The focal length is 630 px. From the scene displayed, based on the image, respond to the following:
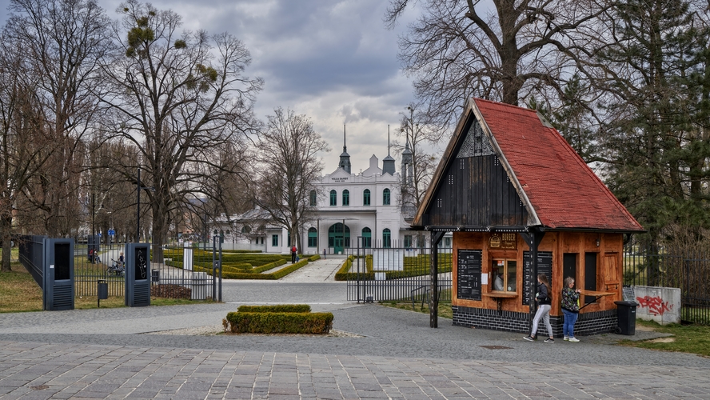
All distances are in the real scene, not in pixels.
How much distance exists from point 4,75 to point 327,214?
43257 mm

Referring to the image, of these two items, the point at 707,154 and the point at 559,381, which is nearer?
the point at 559,381

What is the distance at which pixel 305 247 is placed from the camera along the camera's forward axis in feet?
242

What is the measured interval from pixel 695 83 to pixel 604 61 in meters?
4.40

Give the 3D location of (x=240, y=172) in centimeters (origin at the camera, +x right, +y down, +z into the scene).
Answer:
(-764, -184, 4212)

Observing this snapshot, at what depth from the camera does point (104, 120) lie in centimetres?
3784

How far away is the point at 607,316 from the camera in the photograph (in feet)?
56.6

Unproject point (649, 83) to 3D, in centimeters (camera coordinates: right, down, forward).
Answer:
(1048, -414, 2250)

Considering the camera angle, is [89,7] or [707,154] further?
[89,7]

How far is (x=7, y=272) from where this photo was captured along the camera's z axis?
34375 mm

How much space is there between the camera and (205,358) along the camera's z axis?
11.3 meters

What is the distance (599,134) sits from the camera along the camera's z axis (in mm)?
22891

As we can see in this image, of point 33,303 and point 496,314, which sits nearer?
point 496,314

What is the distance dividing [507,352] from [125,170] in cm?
3548

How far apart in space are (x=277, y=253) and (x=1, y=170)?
4336 centimetres

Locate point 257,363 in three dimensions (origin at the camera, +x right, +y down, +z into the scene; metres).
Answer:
(-1.68, 2.83, 10.94)

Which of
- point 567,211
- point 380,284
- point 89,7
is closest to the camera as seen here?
point 567,211

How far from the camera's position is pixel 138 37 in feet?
128

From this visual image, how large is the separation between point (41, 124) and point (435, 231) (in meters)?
22.0

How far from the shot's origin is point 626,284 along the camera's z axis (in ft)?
71.2

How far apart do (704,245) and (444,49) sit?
504 inches

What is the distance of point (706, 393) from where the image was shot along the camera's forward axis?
9.76m

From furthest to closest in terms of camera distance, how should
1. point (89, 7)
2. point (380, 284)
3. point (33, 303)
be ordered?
1. point (89, 7)
2. point (380, 284)
3. point (33, 303)
